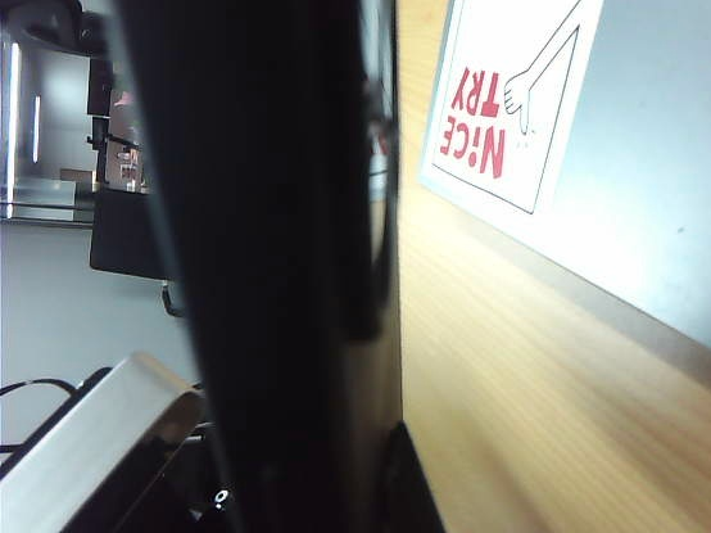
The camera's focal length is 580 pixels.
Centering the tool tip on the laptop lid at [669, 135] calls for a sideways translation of 6.9 cm right.
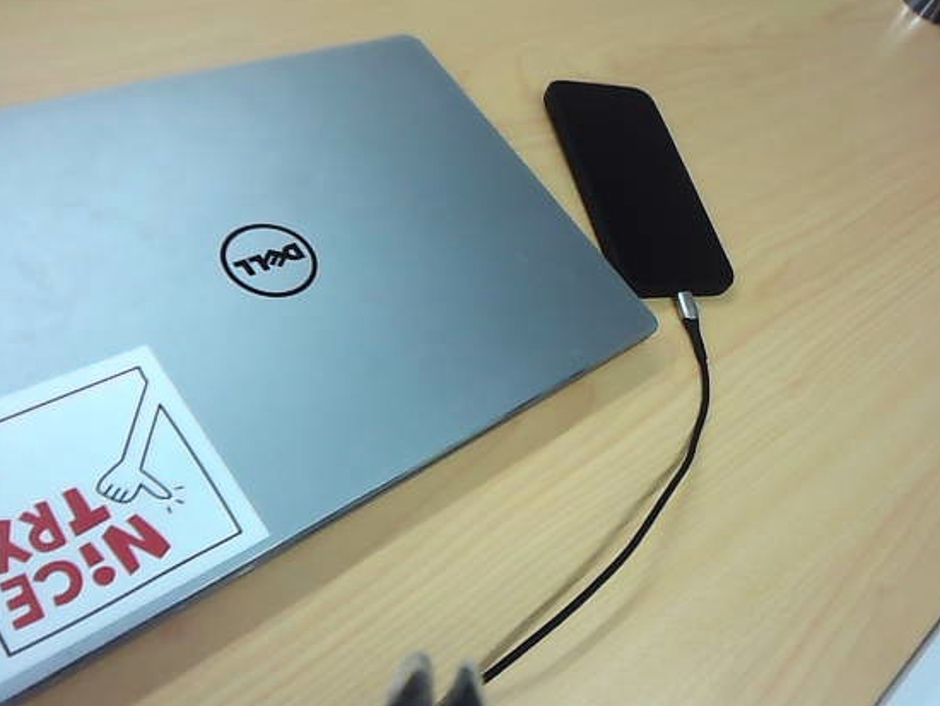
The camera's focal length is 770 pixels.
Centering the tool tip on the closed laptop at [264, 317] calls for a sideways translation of 9.8 cm left.
